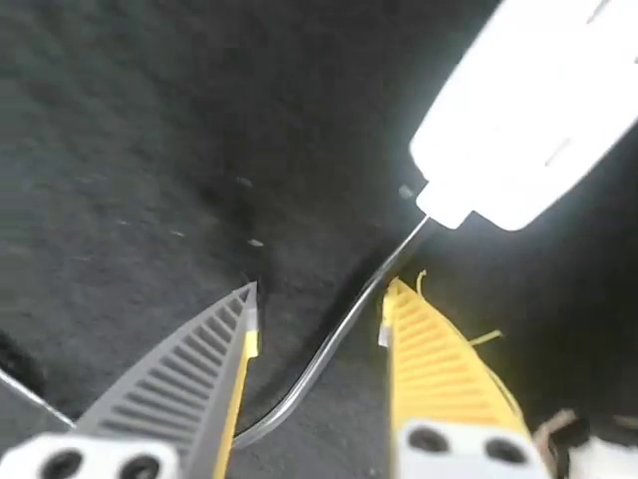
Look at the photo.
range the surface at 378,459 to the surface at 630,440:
0.079 meters
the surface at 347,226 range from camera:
0.118 meters
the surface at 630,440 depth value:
0.141 meters
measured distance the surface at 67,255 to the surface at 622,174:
0.144 meters
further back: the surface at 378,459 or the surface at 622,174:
The surface at 378,459
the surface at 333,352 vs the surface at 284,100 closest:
The surface at 284,100
